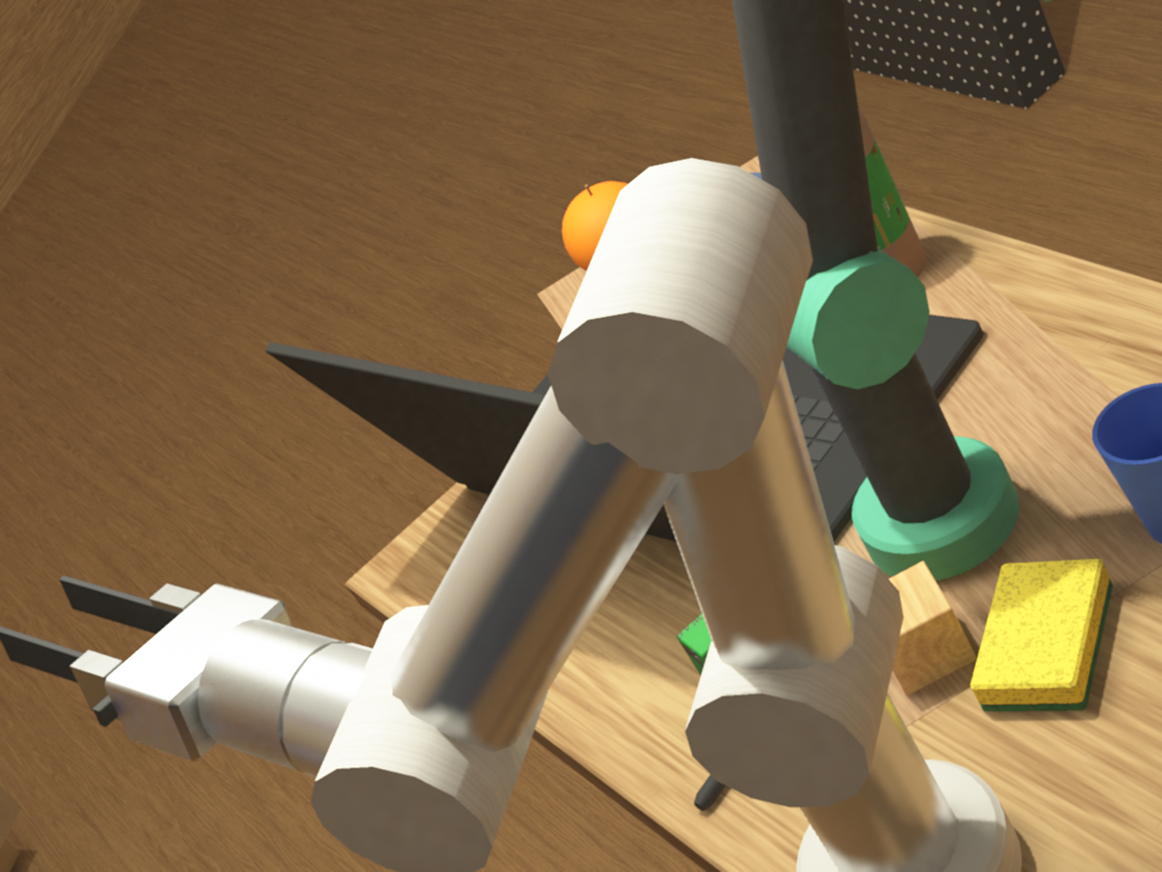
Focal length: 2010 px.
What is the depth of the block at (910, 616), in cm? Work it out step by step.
Real span ≈ 6.6 cm
Edge pixels: (891, 578), (941, 677)
Span in the image = √((941 − 891)² + (677 − 578)²) = 111 px
Distance = focal length × real span / span in the image = 2010 × 6.6 / 111 = 119.5 cm
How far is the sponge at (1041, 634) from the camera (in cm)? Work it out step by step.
Real span ≈ 6.6 cm
Edge pixels: (987, 623), (1099, 647)
Span in the image = √((1099 − 987)² + (647 − 623)²) = 115 px
Distance = focal length × real span / span in the image = 2010 × 6.6 / 115 = 115.4 cm
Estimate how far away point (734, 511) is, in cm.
88.8
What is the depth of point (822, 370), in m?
1.161
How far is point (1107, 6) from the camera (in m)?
3.279
